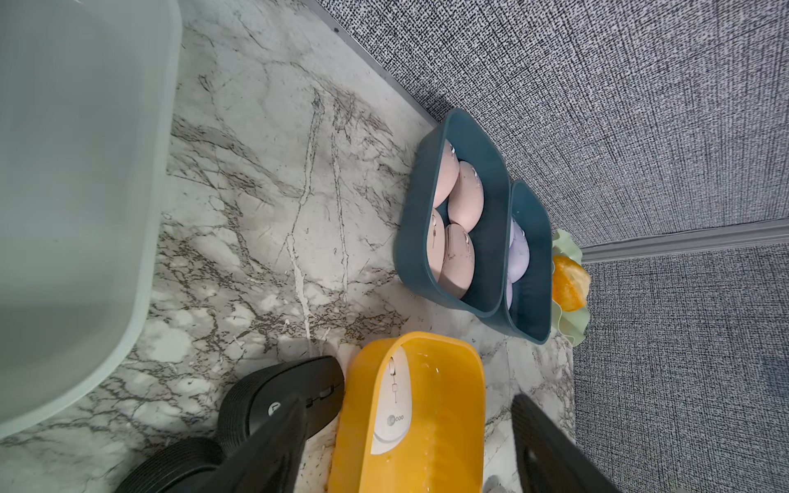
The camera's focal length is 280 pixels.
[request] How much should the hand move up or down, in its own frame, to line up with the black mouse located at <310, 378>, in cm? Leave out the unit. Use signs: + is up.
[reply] -9.9
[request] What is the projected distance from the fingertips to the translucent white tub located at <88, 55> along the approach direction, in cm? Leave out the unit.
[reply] 15.0
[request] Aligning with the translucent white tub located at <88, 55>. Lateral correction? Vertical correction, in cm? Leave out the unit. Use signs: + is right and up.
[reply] (-20.3, 11.3)
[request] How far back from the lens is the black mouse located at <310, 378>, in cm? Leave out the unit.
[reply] 22.3
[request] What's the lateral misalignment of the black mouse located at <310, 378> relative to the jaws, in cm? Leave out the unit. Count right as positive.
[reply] -7.4
